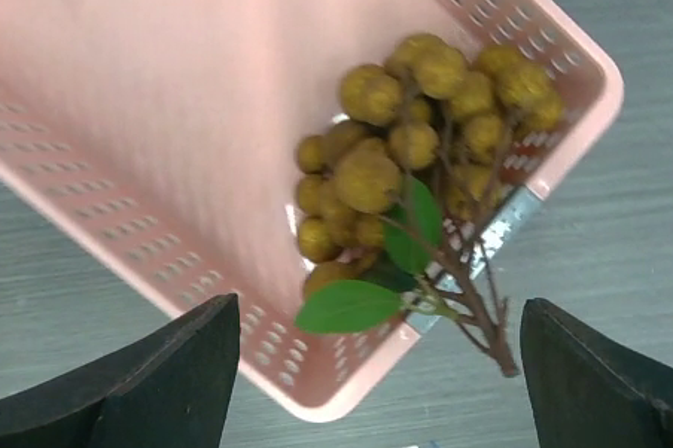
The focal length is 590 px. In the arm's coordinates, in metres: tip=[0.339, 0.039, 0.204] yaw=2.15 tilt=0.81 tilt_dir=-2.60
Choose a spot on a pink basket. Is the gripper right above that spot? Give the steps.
Pink basket: pixel (137, 37)
Spot straight below the gripper: (372, 265)
Error right in the picture ≈ -0.126 m
Error up in the picture ≈ 0.117 m
Picture right, in the arm's axes = (cos(yaw), sin(yaw)) = (cos(2.15), sin(2.15)) = (-0.547, 0.837)
Picture up, in the arm's axes = (-sin(yaw), cos(yaw)) = (-0.837, -0.547)
Move = error right × picture right + error up × picture up = -0.126 × (-0.547, 0.837) + 0.117 × (-0.837, -0.547) = (-0.029, -0.169) m
Goal = tip + move = (0.339, 0.039) + (-0.029, -0.169) = (0.310, -0.130) m
Distance to move = √((-0.029)² + (-0.169)²) = 0.171 m
Lined up (within 0.02 m)? 0.171 ≥ 0.02, so no
